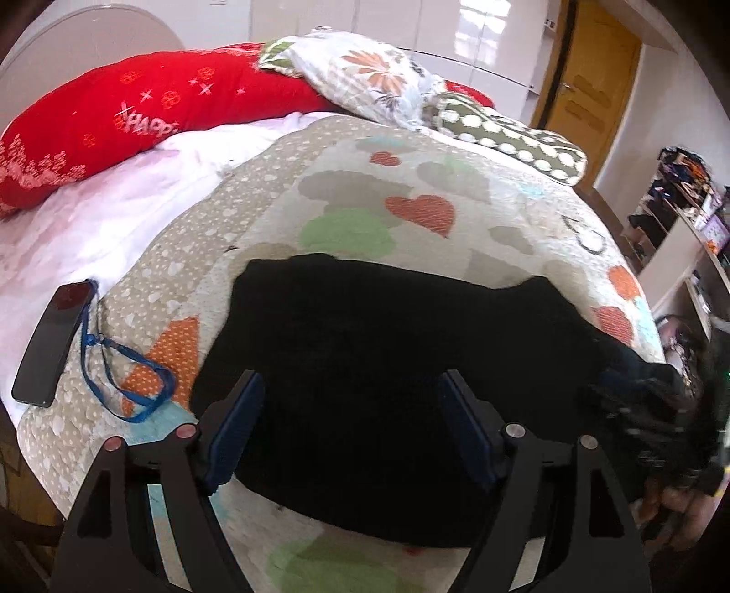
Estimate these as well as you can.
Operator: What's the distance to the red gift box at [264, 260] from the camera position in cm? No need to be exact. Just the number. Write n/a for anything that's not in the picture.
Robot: n/a
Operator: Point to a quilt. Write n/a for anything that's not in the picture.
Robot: [456, 182]
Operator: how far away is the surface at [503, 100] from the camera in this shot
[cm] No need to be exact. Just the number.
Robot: 143
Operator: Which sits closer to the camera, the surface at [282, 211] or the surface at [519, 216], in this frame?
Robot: surface at [282, 211]
